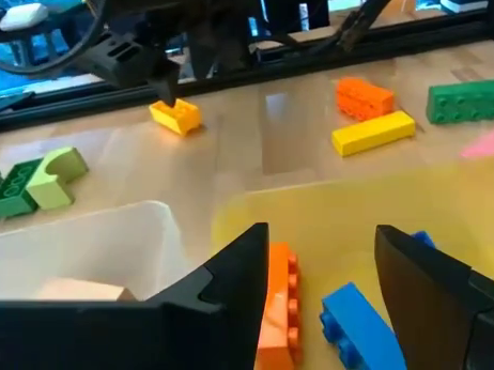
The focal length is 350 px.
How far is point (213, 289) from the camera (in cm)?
6.5
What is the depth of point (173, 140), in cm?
39.2
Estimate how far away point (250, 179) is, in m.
0.318
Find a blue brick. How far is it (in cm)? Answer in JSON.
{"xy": [360, 334], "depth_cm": 16.7}
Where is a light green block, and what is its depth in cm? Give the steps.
Pixel: (63, 167)
Edges: (40, 208), (77, 150)
Span in the image = √((77 − 40)² + (208 − 150)²) = 69 px
Physical span ≈ 6.8 cm
Depth = focal length × physical span / span in the image = 350 × 6.8 / 69 = 34.5 cm
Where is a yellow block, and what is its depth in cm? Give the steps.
Pixel: (387, 128)
Edges: (333, 145), (413, 120)
Span in the image = √((413 − 333)² + (145 − 120)²) = 84 px
Physical span ≈ 7.7 cm
Depth = focal length × physical span / span in the image = 350 × 7.7 / 84 = 32.1 cm
